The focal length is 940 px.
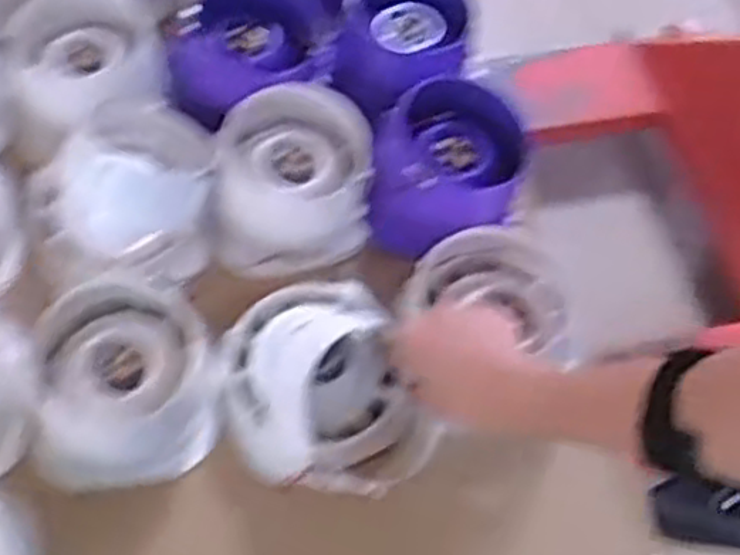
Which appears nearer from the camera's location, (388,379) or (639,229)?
(388,379)

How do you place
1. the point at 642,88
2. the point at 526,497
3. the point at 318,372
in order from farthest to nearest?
the point at 642,88, the point at 526,497, the point at 318,372

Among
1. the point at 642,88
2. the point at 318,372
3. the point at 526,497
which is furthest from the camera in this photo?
the point at 642,88

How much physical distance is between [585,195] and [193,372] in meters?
1.021

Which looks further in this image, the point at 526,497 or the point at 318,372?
the point at 526,497

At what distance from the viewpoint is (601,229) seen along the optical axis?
1597mm

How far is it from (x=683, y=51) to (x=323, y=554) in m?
0.961

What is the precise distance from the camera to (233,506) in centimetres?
74.2

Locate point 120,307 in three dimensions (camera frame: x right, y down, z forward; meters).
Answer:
(-0.189, 0.022, 0.701)

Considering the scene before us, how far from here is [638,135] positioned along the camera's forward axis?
1.543m

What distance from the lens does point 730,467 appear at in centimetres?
47.6

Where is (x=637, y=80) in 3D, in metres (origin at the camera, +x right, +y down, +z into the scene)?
(0.414, -0.313, 1.497)

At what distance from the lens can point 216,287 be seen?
78.4 cm

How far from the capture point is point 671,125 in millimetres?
1543

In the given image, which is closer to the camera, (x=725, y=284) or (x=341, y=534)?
(x=341, y=534)

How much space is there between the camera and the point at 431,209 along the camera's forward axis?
78.2cm

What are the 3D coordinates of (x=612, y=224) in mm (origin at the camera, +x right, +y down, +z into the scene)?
(395, -91, 1596)

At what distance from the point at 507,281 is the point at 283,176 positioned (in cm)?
19.8

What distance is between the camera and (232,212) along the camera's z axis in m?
0.761

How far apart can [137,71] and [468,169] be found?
0.306 m

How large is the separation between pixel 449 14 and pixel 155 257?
352 millimetres

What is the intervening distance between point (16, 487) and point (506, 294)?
0.398 metres

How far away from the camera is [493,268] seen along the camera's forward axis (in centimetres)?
77.8
